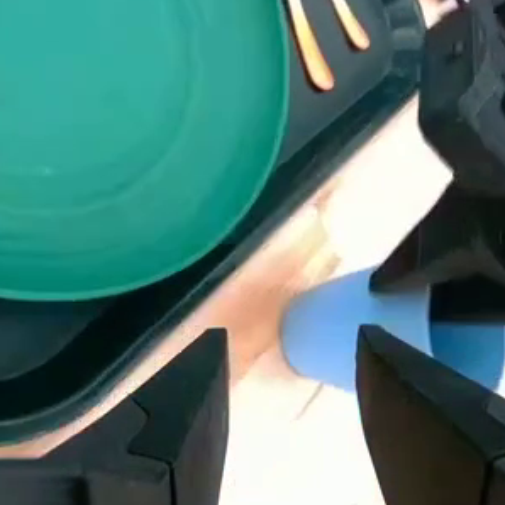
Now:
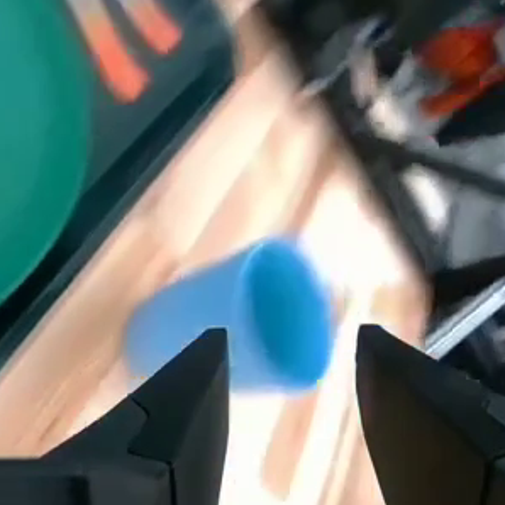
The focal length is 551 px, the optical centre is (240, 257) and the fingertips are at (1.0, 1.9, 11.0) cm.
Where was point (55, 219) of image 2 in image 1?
[243, 197]
